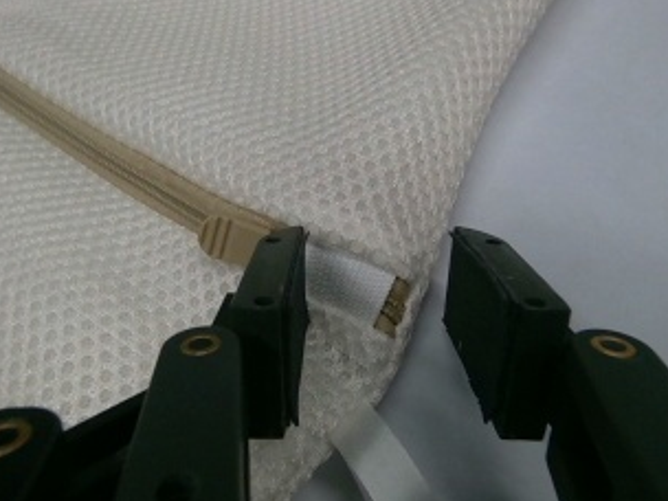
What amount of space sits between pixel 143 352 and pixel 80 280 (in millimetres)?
29

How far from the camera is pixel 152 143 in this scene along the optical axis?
0.14 metres

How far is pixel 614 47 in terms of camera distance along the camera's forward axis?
16.5 centimetres

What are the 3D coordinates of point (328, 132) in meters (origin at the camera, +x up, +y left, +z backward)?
(0.031, 0.001, -0.126)

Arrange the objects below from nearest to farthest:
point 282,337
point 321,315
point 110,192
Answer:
point 282,337
point 321,315
point 110,192

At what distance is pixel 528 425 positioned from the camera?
0.243 ft

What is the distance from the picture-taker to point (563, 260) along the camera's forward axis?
0.445 feet

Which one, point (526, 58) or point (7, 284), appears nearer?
point (7, 284)

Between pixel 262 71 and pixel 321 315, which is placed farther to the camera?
pixel 262 71

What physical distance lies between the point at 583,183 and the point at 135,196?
0.13 m

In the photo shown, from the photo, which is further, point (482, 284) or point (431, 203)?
point (431, 203)

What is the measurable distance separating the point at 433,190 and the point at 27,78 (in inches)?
6.11

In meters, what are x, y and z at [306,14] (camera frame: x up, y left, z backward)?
(0.090, 0.010, -0.182)

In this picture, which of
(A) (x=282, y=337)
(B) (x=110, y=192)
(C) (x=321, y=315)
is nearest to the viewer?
(A) (x=282, y=337)

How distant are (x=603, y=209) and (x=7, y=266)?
0.550ft

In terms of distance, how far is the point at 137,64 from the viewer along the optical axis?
16.4 centimetres

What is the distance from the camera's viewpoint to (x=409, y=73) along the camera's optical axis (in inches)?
5.48

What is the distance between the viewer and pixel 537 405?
73 mm

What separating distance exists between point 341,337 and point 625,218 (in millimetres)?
95

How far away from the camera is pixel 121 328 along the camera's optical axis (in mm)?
113

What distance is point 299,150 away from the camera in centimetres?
12.3

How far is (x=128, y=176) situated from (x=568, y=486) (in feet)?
0.43

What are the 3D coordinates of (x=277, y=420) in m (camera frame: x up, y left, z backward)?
(-0.028, 0.009, -0.077)
